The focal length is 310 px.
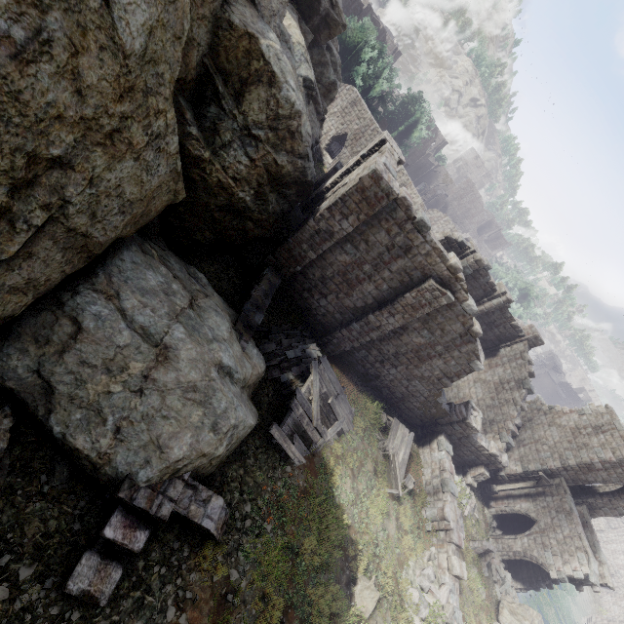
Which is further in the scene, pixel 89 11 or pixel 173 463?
pixel 173 463

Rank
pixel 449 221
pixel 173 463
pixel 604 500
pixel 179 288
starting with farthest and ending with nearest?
pixel 449 221 > pixel 604 500 > pixel 179 288 > pixel 173 463

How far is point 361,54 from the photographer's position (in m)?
35.2

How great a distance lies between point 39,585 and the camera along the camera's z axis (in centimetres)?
568

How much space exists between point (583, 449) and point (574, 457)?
31.6 inches

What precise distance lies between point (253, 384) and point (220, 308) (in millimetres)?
2892

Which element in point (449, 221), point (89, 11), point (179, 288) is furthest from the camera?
point (449, 221)

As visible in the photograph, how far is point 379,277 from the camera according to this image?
44.5ft

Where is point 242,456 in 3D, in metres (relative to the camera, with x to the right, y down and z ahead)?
(-2.22, 4.62, 9.95)

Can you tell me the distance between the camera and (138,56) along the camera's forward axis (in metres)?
6.09

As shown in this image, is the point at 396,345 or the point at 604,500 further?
the point at 604,500

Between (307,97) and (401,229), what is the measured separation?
7177 millimetres

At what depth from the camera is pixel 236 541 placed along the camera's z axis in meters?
8.58

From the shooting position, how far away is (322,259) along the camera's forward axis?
13711 millimetres

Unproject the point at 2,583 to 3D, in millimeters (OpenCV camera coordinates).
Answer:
(-5349, 4692, 5391)

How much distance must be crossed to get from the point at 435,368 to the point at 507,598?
13.4 m

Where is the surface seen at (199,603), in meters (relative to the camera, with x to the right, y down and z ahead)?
(-2.64, 6.81, 7.30)

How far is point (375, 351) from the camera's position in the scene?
16438 millimetres

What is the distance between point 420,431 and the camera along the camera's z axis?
19.6 meters

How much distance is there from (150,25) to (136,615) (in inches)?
464

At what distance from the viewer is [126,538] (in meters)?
6.33

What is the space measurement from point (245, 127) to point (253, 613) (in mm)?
13754
